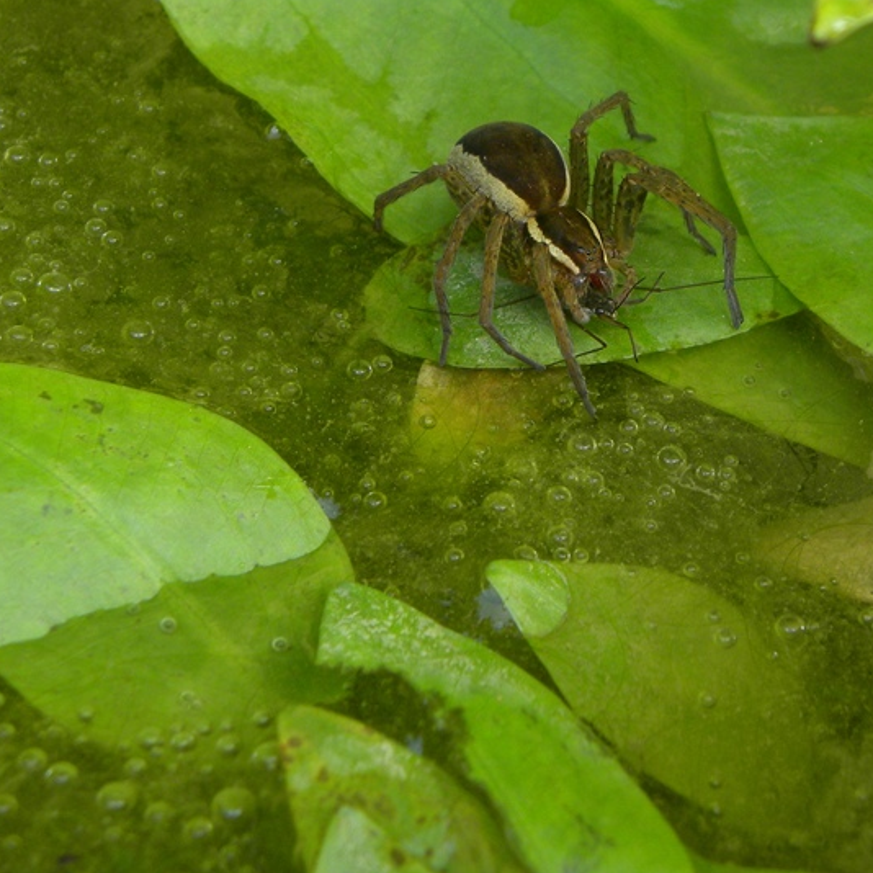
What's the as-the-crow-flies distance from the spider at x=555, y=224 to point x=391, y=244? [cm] Approx. 1.5 cm.
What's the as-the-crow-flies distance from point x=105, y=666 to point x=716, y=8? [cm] Approx. 8.0 cm.
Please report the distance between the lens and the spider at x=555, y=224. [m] Approx. 0.206 m.
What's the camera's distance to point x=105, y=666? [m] Approx. 0.172 m.
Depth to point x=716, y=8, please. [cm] Approx. 20.7 cm.
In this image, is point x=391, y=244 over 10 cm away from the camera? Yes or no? Yes.
